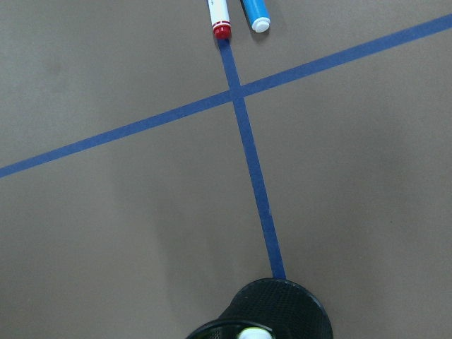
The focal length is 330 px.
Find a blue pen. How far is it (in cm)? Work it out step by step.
Location: (258, 14)
Endpoints: (248, 17), (267, 11)
Size in the image = sqrt((267 - 248)^2 + (17 - 11)^2) = 20 px
Actual size ≈ 1.6 cm
Distance from the camera = focal length * actual size / size in the image = 330 * 1.6 / 20 = 26.4 cm
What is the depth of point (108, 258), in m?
0.303
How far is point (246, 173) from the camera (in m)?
0.267
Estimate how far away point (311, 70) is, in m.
0.256
